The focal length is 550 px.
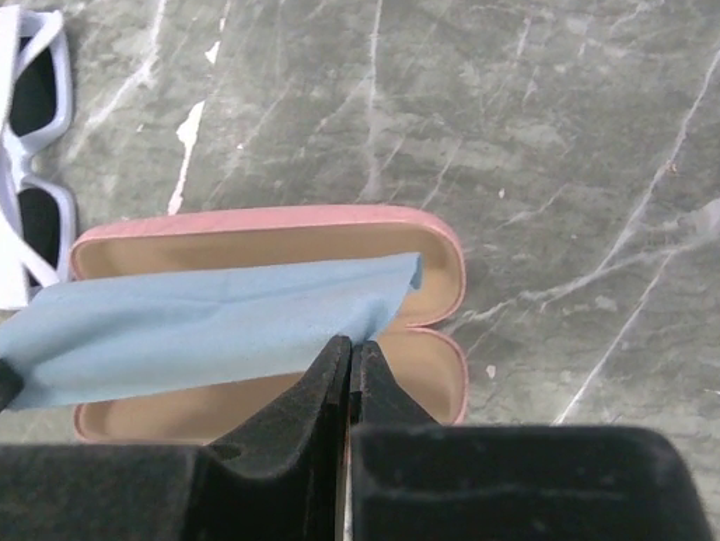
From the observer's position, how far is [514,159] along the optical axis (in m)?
0.233

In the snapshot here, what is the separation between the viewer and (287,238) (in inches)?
7.98

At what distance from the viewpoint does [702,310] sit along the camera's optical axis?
21.4cm

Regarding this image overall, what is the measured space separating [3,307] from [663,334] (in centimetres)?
29.5

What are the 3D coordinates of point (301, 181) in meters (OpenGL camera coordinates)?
(-0.026, 0.040, -0.253)

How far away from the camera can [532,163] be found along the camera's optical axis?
0.231 m

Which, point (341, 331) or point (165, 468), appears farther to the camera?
point (341, 331)

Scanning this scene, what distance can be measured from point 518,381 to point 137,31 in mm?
245

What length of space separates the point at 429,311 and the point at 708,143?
13.1 centimetres

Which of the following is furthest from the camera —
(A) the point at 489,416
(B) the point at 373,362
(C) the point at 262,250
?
(A) the point at 489,416

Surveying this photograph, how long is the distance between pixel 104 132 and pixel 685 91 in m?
0.265

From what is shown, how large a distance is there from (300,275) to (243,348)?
2.9 centimetres

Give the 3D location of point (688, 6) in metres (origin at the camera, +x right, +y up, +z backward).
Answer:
(0.134, 0.108, -0.220)

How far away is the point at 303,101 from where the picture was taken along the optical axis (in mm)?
255

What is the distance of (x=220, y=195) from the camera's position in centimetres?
26.1

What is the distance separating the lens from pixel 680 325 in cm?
21.6

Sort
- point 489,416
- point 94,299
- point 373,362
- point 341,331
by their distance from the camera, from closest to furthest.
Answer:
point 373,362
point 341,331
point 94,299
point 489,416

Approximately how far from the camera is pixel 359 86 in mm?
249

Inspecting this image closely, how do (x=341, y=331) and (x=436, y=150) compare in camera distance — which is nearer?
(x=341, y=331)

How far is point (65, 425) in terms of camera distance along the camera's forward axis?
27.4 centimetres

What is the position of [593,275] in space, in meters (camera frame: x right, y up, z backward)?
(0.096, -0.002, -0.224)

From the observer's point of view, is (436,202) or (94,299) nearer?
(94,299)

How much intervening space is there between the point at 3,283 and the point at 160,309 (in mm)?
134
